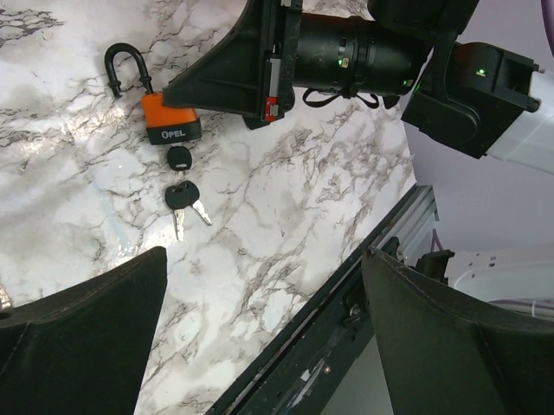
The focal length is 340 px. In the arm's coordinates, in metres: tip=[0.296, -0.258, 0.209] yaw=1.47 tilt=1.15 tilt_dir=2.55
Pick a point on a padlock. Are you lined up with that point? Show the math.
Padlock: at (170, 125)
Going straight down, the gripper lands at: (106, 243)
Offset right in the picture: about 0.039 m
Offset up in the picture: about 0.102 m
Picture right, in the arm's axes = (cos(yaw), sin(yaw)) = (cos(1.47), sin(1.47)) = (0.101, 0.995)
Picture up, in the arm's axes = (-sin(yaw), cos(yaw)) = (-0.995, 0.101)
Move = offset right * picture right + offset up * picture up = 0.039 * (0.101, 0.995) + 0.102 * (-0.995, 0.101) = (-0.098, 0.049) m
Target = tip + move = (0.296, -0.258) + (-0.098, 0.049) = (0.198, -0.209) m
Distance to move = sqrt((-0.098)^2 + 0.049^2) = 0.110 m
Lined up (within 0.02 m)? 0.110 >= 0.02, so no
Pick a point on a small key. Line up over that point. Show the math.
Small key: at (189, 186)
Going straight down, the gripper lands at: (106, 243)
Offset right in the picture: about 0.072 m
Offset up in the picture: about 0.055 m
Picture right, in the arm's axes = (cos(yaw), sin(yaw)) = (cos(1.47), sin(1.47)) = (0.101, 0.995)
Picture up, in the arm's axes = (-sin(yaw), cos(yaw)) = (-0.995, 0.101)
Move = offset right * picture right + offset up * picture up = 0.072 * (0.101, 0.995) + 0.055 * (-0.995, 0.101) = (-0.047, 0.077) m
Target = tip + move = (0.296, -0.258) + (-0.047, 0.077) = (0.249, -0.181) m
Distance to move = sqrt((-0.047)^2 + 0.077^2) = 0.090 m
Already lined up (within 0.02 m)? 0.090 >= 0.02, so no
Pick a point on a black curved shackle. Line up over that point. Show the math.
Black curved shackle: at (114, 49)
Going straight down, the gripper lands at: (106, 243)
Offset right in the picture: about -0.002 m
Offset up in the picture: about 0.163 m
Picture right, in the arm's axes = (cos(yaw), sin(yaw)) = (cos(1.47), sin(1.47)) = (0.101, 0.995)
Picture up, in the arm's axes = (-sin(yaw), cos(yaw)) = (-0.995, 0.101)
Move = offset right * picture right + offset up * picture up = -0.002 * (0.101, 0.995) + 0.163 * (-0.995, 0.101) = (-0.162, 0.014) m
Target = tip + move = (0.296, -0.258) + (-0.162, 0.014) = (0.134, -0.244) m
Distance to move = sqrt((-0.162)^2 + 0.014^2) = 0.163 m
Already lined up (within 0.02 m)? 0.163 >= 0.02, so no
